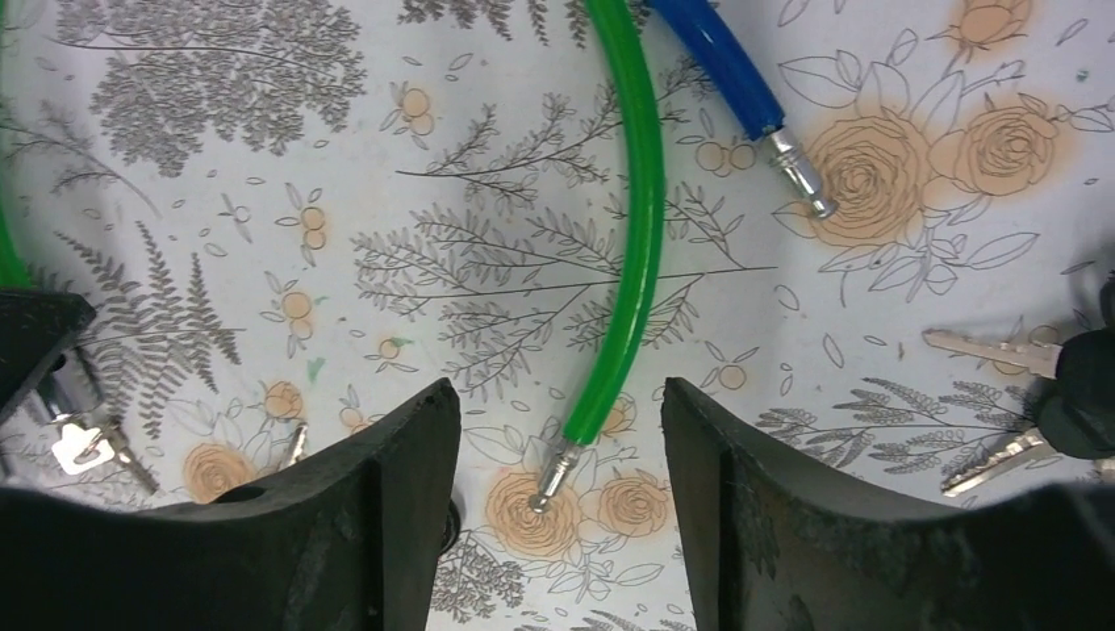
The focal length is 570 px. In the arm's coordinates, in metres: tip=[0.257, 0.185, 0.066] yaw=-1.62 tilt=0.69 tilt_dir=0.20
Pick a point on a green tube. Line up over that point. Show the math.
Green tube: at (640, 285)
Where the gripper would land: (596, 336)
Error right in the image ≈ 0.016 m
Error up in the image ≈ 0.021 m
Image right, in the arm's axes = (cos(yaw), sin(yaw)) = (cos(-1.62), sin(-1.62)) = (-0.049, -0.999)
Image up, in the arm's axes = (-sin(yaw), cos(yaw)) = (0.999, -0.049)
Move = error right × image right + error up × image up = 0.016 × (-0.049, -0.999) + 0.021 × (0.999, -0.049) = (0.020, -0.017) m
New position = tip + move = (0.257, 0.185) + (0.020, -0.017) = (0.277, 0.168) m
Length of the move = √(0.020² + (-0.017)²) = 0.026 m
Lined up before moving (within 0.02 m)? 0.026 ≥ 0.02, so no
